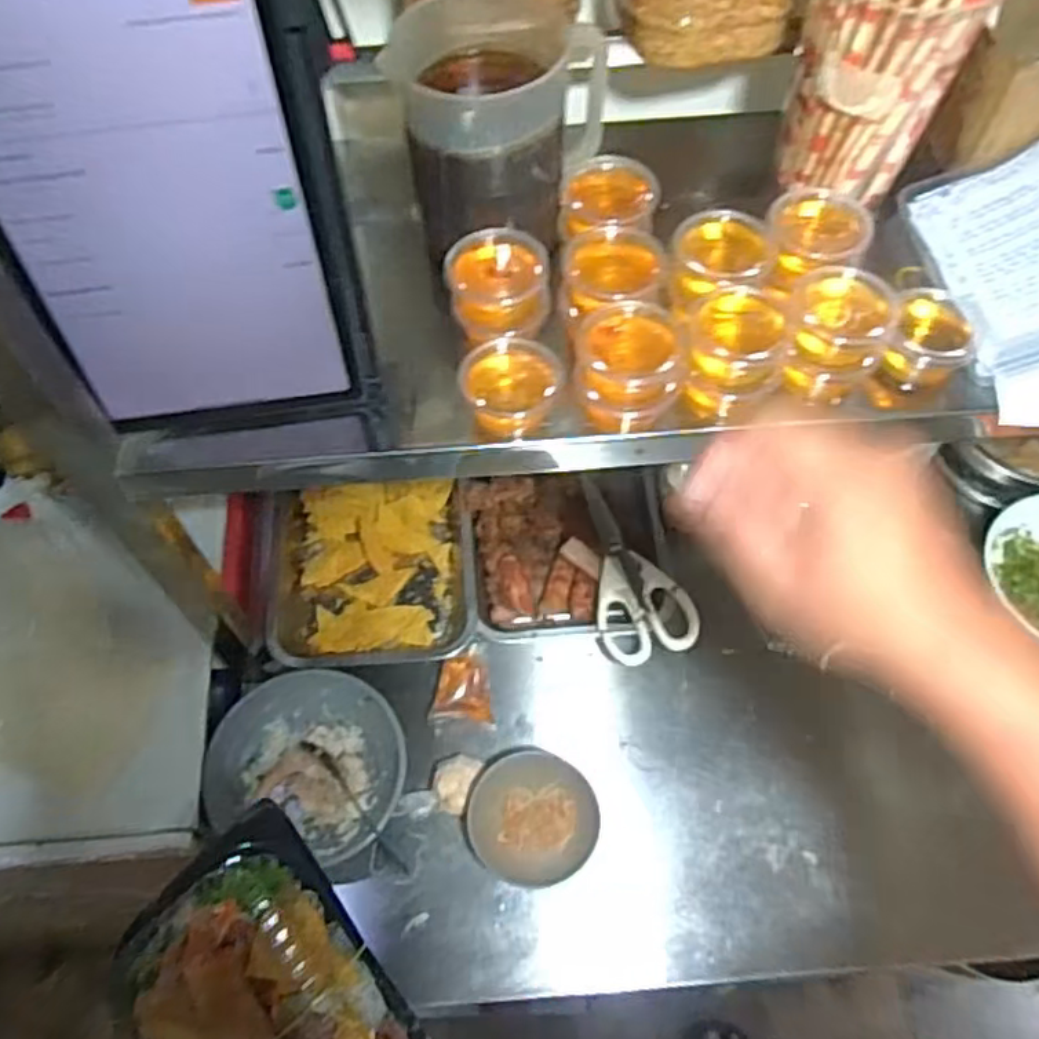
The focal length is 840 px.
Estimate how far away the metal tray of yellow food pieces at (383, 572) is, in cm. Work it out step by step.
Endpoints: (272, 572), (472, 572)
Physical size ≈ 21.0 cm
Apparent size = 472 - 272 = 200 px
Depth = focal length × physical size / apparent size = 840 × 21.0 / 200 = 88.2 cm
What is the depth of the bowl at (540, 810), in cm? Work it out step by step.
Endpoints: (531, 748), (531, 889)
Physical size ≈ 12.9 cm
Apparent size = 889 - 748 = 141 px
Depth = focal length × physical size / apparent size = 840 × 12.9 / 141 = 76.9 cm
